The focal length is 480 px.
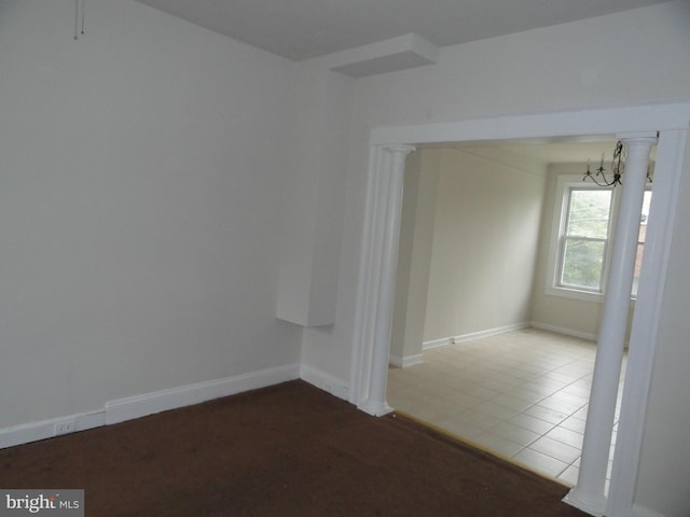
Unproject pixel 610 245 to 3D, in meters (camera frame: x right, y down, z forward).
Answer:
(3.65, -0.19, 6.53)

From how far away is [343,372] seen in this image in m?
3.79

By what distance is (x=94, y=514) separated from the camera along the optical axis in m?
2.16

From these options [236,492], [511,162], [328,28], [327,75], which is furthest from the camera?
[511,162]

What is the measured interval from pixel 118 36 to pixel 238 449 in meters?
2.55

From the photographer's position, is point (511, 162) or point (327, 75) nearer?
point (327, 75)

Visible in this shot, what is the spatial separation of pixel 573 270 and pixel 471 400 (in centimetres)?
397

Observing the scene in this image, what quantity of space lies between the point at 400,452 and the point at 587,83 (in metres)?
2.38

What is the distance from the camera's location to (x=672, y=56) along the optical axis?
7.37 feet

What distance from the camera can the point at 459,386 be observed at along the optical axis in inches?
171

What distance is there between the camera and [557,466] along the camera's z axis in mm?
3000

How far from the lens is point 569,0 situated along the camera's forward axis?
2316mm

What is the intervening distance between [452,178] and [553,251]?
269cm

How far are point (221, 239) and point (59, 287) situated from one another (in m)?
1.07

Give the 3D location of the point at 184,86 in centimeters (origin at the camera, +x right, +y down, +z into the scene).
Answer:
(-105, -112, 311)

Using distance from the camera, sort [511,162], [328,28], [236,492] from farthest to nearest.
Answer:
1. [511,162]
2. [328,28]
3. [236,492]

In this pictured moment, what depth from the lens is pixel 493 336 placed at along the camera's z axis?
6.47 metres

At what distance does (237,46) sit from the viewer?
3.35 metres

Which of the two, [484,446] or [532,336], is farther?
[532,336]

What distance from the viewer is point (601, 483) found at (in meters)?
2.53

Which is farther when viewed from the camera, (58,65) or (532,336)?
(532,336)

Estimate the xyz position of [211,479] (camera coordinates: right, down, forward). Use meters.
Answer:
(-0.70, 1.17, 2.51)

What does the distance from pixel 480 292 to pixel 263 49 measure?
4084 mm
